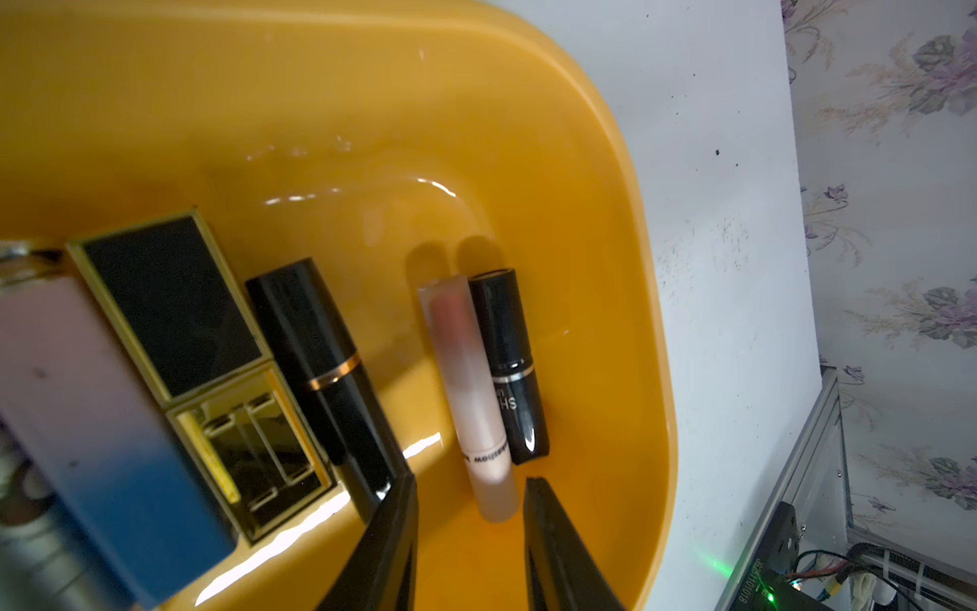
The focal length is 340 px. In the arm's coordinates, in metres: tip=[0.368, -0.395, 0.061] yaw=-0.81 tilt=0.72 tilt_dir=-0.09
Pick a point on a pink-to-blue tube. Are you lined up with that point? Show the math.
Pink-to-blue tube: pixel (79, 403)
Going straight down, the gripper lands at: (418, 439)
Error right in the image: about -0.084 m
Error up in the image: about 0.031 m
Image right, in the arm's axes = (cos(yaw), sin(yaw)) = (cos(-0.81), sin(-0.81)) = (0.689, -0.724)
Image up, in the arm's axes = (-sin(yaw), cos(yaw)) = (0.724, 0.689)
Move = error right * image right + error up * image up = -0.084 * (0.689, -0.724) + 0.031 * (0.724, 0.689) = (-0.035, 0.082) m
Goal = tip + move = (0.368, -0.395) + (-0.035, 0.082) = (0.333, -0.313) m
Distance to move = sqrt((-0.035)^2 + 0.082^2) = 0.089 m
Lined up (within 0.02 m)? 0.089 >= 0.02, so no
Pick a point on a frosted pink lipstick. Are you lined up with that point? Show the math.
Frosted pink lipstick: pixel (468, 381)
Going straight down, the gripper lands at: (418, 439)
Error right in the image: about 0.013 m
Error up in the image: about 0.022 m
Image right, in the arm's axes = (cos(yaw), sin(yaw)) = (cos(-0.81), sin(-0.81)) = (0.689, -0.724)
Image up, in the arm's axes = (-sin(yaw), cos(yaw)) = (0.724, 0.689)
Move = error right * image right + error up * image up = 0.013 * (0.689, -0.724) + 0.022 * (0.724, 0.689) = (0.025, 0.006) m
Goal = tip + move = (0.368, -0.395) + (0.025, 0.006) = (0.393, -0.389) m
Distance to move = sqrt(0.025^2 + 0.006^2) = 0.026 m
Lined up (within 0.02 m)? 0.026 >= 0.02, so no
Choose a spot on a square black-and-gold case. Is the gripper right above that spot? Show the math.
Square black-and-gold case: pixel (174, 302)
Going straight down, the gripper lands at: (418, 439)
Error right in the image: about -0.068 m
Error up in the image: about 0.051 m
Image right, in the arm's axes = (cos(yaw), sin(yaw)) = (cos(-0.81), sin(-0.81)) = (0.689, -0.724)
Image up, in the arm's axes = (-sin(yaw), cos(yaw)) = (0.724, 0.689)
Move = error right * image right + error up * image up = -0.068 * (0.689, -0.724) + 0.051 * (0.724, 0.689) = (-0.010, 0.084) m
Goal = tip + move = (0.368, -0.395) + (-0.010, 0.084) = (0.358, -0.311) m
Distance to move = sqrt((-0.010)^2 + 0.084^2) = 0.085 m
Lined up (within 0.02 m)? 0.085 >= 0.02, so no
